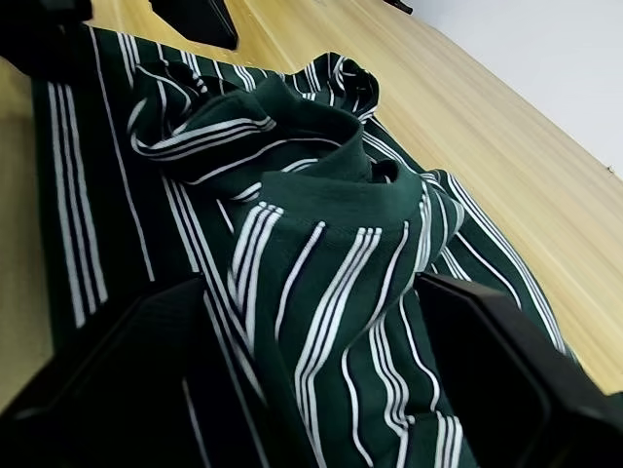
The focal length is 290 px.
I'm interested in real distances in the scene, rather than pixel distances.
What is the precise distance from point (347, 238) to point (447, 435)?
8.6 cm

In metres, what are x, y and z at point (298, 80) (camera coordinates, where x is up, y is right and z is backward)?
(0.145, -0.010, -0.249)

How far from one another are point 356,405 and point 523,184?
362 millimetres

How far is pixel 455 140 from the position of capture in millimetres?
357

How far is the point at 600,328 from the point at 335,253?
25.5cm

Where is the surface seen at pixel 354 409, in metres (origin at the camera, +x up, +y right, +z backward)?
(-0.058, 0.017, -0.109)

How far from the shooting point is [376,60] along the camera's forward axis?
423 millimetres

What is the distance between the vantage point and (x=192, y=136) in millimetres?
135

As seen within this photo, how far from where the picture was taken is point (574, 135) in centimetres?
58.9

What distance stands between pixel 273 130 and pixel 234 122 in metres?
0.023

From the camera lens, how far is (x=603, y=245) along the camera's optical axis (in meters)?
0.322

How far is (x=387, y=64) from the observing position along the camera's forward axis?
17.14 inches

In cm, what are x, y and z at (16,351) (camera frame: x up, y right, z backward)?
(-3.1, -9.2, -9.1)

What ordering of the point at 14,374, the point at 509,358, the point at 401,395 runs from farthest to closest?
the point at 401,395 > the point at 14,374 > the point at 509,358

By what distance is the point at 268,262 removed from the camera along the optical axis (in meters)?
0.104

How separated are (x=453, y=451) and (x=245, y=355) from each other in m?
0.087

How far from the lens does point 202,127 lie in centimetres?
13.4

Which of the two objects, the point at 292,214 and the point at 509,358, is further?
the point at 292,214

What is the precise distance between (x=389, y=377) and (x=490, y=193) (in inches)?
10.38

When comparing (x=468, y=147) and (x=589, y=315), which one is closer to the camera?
(x=589, y=315)

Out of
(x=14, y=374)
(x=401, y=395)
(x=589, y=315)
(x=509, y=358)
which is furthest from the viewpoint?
(x=589, y=315)

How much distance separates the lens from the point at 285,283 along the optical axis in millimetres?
105

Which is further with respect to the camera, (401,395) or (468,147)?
(468,147)
